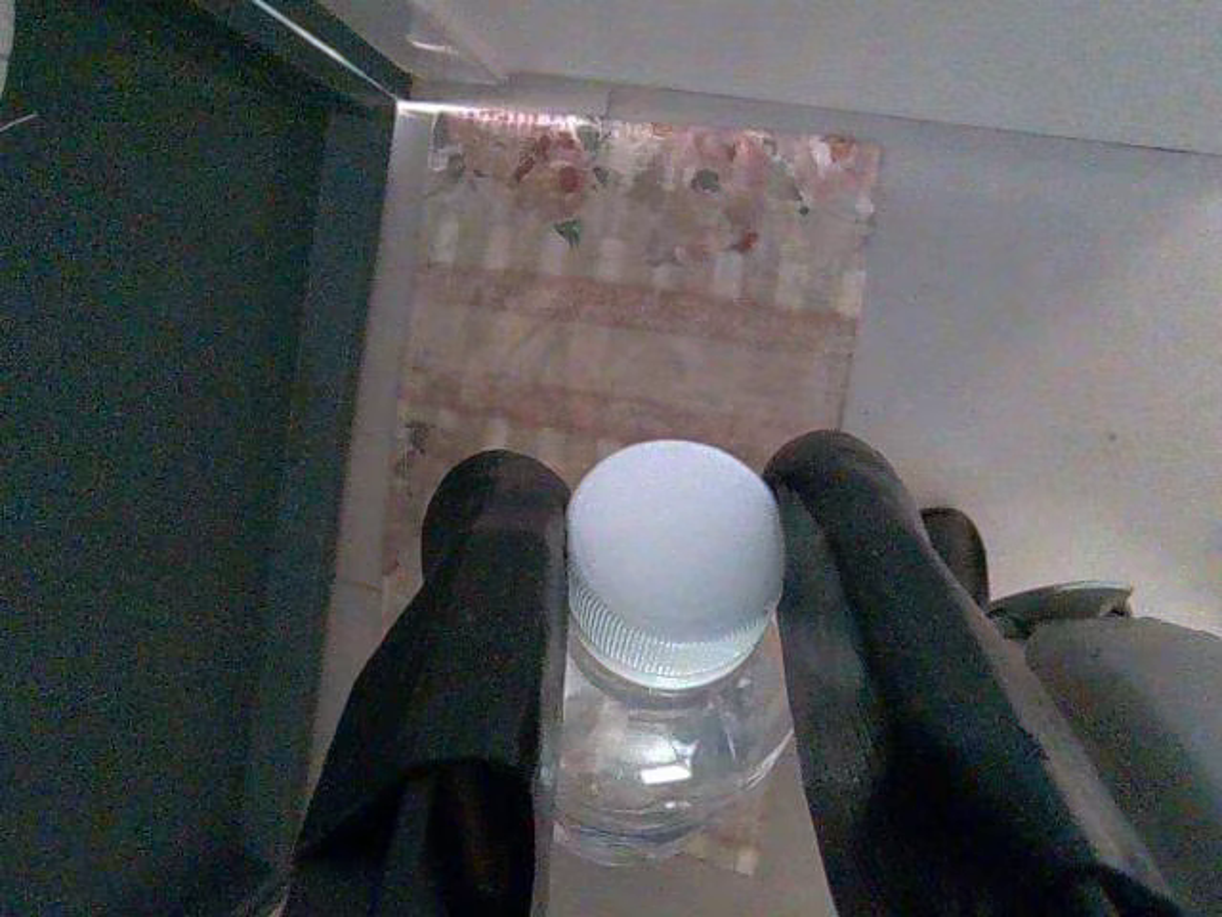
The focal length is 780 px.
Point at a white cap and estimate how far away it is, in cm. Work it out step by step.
Position in the image: (676, 549)
Opposite edges: (674, 442), (674, 688)
Apparent span = 688 - 442 = 246 px
Real span ≈ 3.0 cm
Depth = focal length × real span / apparent span = 780 × 3.0 / 246 = 9.5 cm
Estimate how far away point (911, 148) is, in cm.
61.9
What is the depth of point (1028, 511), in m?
0.623
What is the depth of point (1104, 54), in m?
0.452
